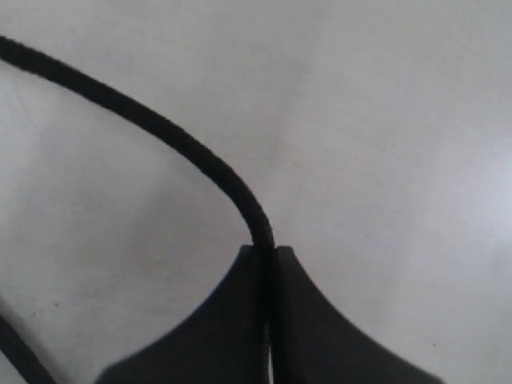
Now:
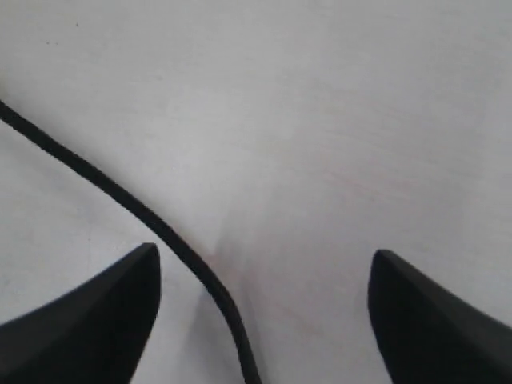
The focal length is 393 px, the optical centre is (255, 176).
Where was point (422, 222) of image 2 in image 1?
[371, 218]
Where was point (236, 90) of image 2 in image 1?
[193, 64]
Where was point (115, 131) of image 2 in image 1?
[21, 112]
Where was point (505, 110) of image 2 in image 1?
[448, 107]
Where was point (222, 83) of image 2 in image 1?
[176, 54]
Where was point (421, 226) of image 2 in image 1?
[370, 221]
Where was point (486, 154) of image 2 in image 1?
[429, 150]
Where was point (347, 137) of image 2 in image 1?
[313, 130]
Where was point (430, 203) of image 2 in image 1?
[380, 199]
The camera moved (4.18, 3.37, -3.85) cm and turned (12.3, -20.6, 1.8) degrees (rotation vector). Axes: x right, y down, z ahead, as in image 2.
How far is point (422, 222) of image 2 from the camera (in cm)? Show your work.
In image 1: (371, 218)
Lens distortion: small
Without the rotation = (371, 218) rotated by (-12.3, 20.6, -1.8) degrees = (568, 319)
Shift in x = 568 - 422 = 146 px
Pixels from centre = 568 - 255 = 313 px
Depth = (focal length * move right - pixels from centre * move ahead) / shift = (393 * 4.18 - 313 * (-3.85)) / 146 = (1642.74 - (-1205.05)) / 146 = 2847.79 / 146 = 19.5 cm
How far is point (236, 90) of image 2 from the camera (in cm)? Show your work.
In image 1: (193, 64)
Lens distortion: small
Without the rotation = (193, 64) rotated by (-12.3, 20.6, -1.8) degrees = (334, 151)
Shift in x = 334 - 236 = 98 px
Pixels from centre = 334 - 255 = 79 px
Depth = (focal length * move right - pixels from centre * move ahead) / shift = (393 * 4.18 - 79 * (-3.85)) / 98 = (1642.74 - (-304.15)) / 98 = 1946.89 / 98 = 19.9 cm
